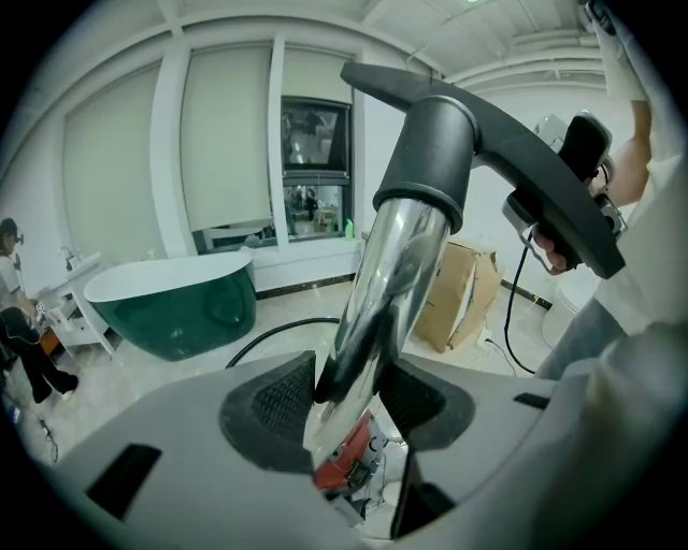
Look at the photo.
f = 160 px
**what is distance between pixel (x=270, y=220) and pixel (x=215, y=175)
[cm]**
Approximately 66.8 centimeters.

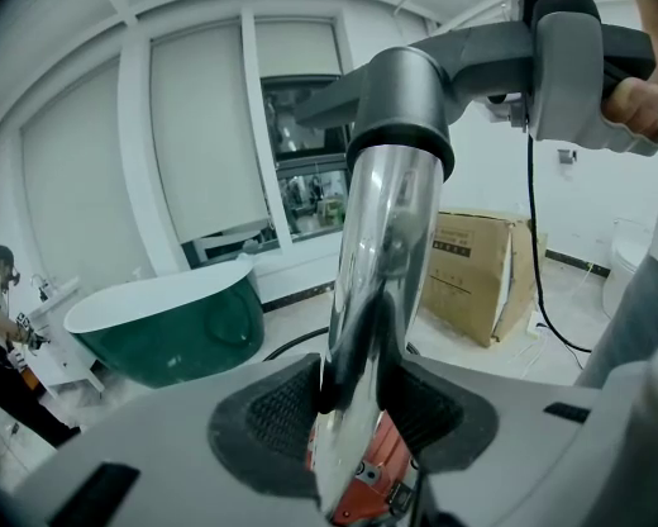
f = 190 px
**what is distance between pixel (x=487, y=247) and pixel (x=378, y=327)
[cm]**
Approximately 84.7 centimeters.

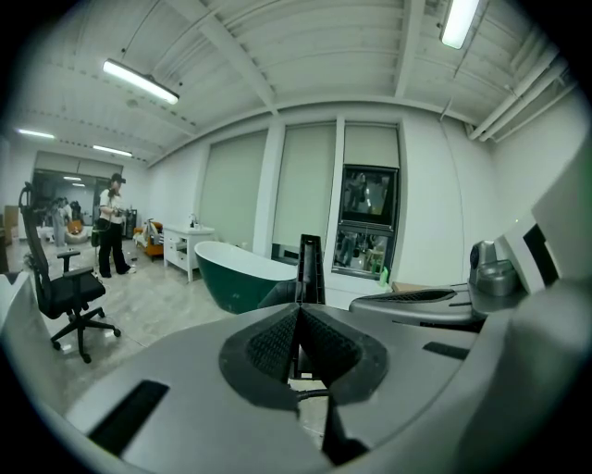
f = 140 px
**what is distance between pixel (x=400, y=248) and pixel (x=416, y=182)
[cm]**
Approximately 75.8 centimeters.

